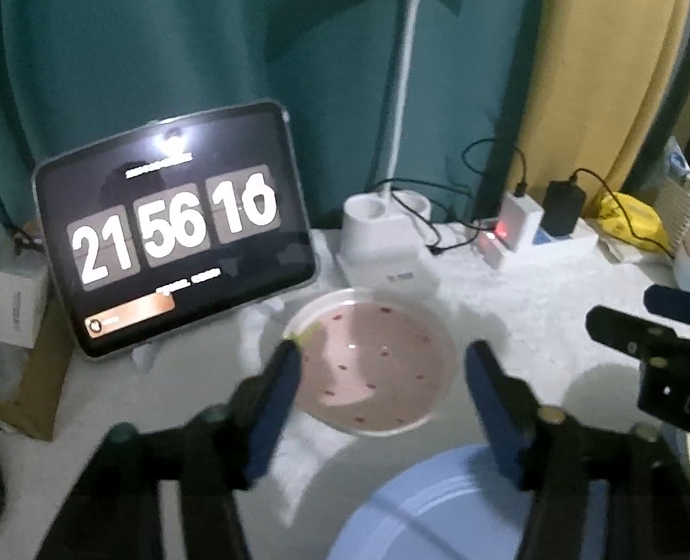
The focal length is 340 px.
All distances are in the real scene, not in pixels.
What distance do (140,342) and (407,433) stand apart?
0.768 feet

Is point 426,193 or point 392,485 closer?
point 392,485

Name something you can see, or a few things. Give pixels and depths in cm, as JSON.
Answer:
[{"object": "pink strawberry-patterned bowl", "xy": [371, 360], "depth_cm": 27.7}, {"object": "light blue plate", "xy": [438, 533], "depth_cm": 16.6}]

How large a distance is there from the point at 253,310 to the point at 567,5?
1.462 feet

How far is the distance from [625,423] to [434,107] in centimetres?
36.3

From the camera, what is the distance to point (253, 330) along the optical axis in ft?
0.98

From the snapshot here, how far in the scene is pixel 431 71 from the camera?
274mm

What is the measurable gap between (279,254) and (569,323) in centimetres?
30.4

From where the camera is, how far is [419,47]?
0.820 ft

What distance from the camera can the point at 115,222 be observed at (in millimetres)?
237

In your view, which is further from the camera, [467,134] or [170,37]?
[467,134]

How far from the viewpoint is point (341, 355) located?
0.27m

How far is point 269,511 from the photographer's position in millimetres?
187

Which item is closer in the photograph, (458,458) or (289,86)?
(458,458)

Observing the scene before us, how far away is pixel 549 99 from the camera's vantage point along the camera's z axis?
0.953 ft

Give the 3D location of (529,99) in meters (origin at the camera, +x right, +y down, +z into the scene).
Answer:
(0.205, -0.205, 0.309)

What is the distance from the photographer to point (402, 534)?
16.2 cm

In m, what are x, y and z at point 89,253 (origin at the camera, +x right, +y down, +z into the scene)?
(-0.216, -0.018, 0.229)
